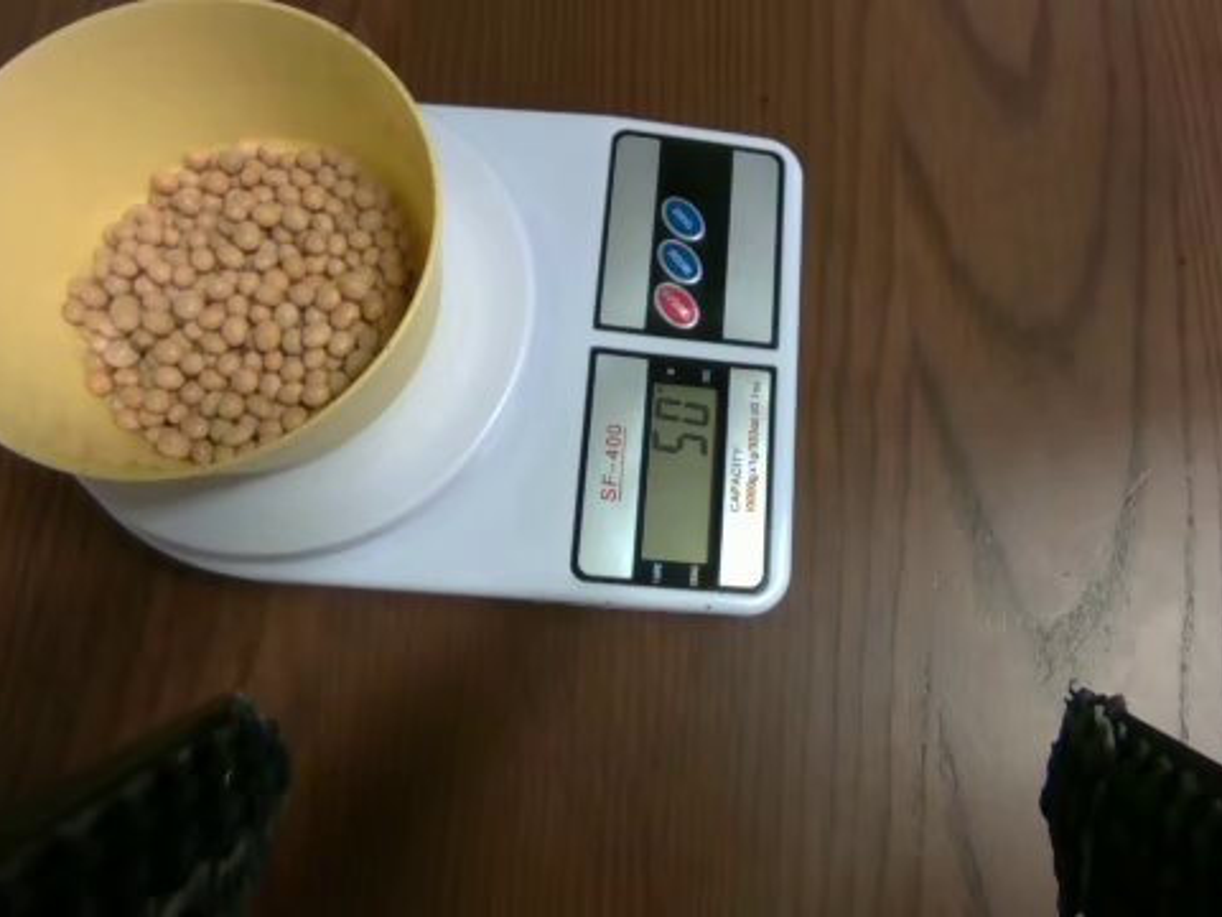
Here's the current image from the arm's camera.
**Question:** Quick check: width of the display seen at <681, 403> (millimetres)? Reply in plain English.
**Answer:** The span of the display seen at <681, 403> from edge to edge is 18 millimetres.

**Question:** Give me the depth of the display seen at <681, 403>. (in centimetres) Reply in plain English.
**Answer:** The display seen at <681, 403> appears at a camera distance of 24.4 centimetres.

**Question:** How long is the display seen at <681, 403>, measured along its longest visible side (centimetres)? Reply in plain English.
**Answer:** Along its longest axis, the display seen at <681, 403> measures 5.2 centimetres.

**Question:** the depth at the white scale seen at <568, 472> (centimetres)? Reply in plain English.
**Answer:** In camera coordinates, the white scale seen at <568, 472> has a depth of 23.5 centimetres.

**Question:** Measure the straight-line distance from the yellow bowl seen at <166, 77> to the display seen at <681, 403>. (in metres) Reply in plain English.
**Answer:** The straight-line distance between the yellow bowl seen at <166, 77> and the display seen at <681, 403> is 0.159 metres.

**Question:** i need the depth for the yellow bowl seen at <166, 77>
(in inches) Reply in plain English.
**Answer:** The distance between the lens and the yellow bowl seen at <166, 77> is 8.3 inches.

